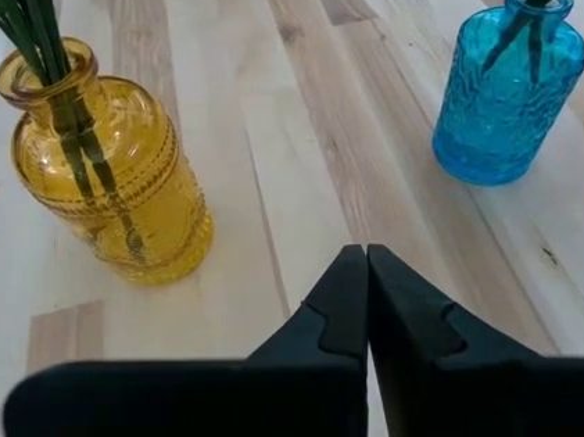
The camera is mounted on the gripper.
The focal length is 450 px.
<question>The yellow vase located at x=101, y=165 — how long is it? Report lengths in millimeters. No need to be exact.</question>
<answer>roughly 130 millimeters</answer>
<question>I'd like to know the distance between the blue vase located at x=520, y=50 and the yellow vase located at x=101, y=165. Report lengths in millimeters. No need to be exact.</question>
<answer>roughly 193 millimeters</answer>
<question>open gripper how much for the blue vase located at x=520, y=50? Report lengths in millimeters. No need to be exact.</question>
<answer>roughly 60 millimeters</answer>
<question>how wide the yellow vase located at x=101, y=165 is? Report lengths in millimeters. No need to be exact.</question>
<answer>roughly 60 millimeters</answer>
